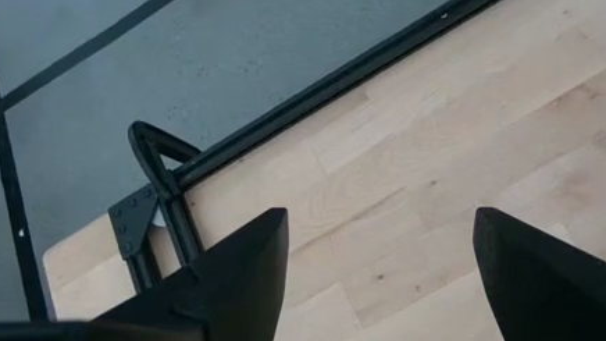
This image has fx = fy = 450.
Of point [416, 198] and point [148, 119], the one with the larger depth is point [148, 119].
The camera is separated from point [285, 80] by 5 feet.
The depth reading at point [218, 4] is 5 feet.
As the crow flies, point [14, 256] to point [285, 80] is 4 feet.
